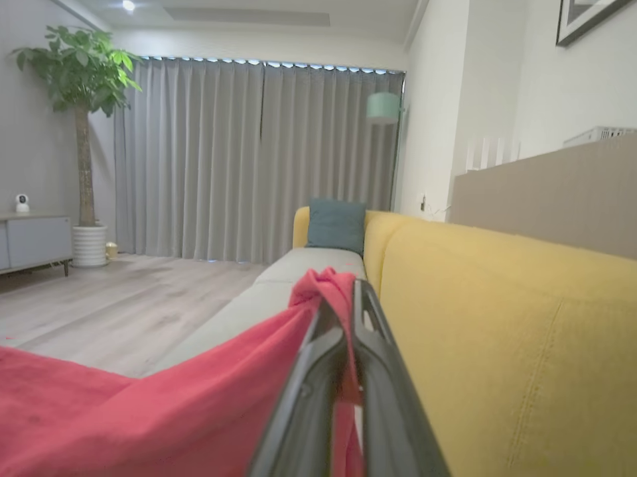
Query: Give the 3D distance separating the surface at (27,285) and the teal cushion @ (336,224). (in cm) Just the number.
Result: 225
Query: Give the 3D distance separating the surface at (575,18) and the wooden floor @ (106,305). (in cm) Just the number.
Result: 269
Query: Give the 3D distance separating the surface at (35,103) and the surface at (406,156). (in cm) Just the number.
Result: 303
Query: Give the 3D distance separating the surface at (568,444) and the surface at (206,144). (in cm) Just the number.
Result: 381
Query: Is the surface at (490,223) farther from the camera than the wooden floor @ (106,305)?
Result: No.
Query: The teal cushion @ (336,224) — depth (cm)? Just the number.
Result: 259
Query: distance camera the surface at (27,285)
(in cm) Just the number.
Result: 240
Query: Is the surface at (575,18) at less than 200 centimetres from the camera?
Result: Yes.
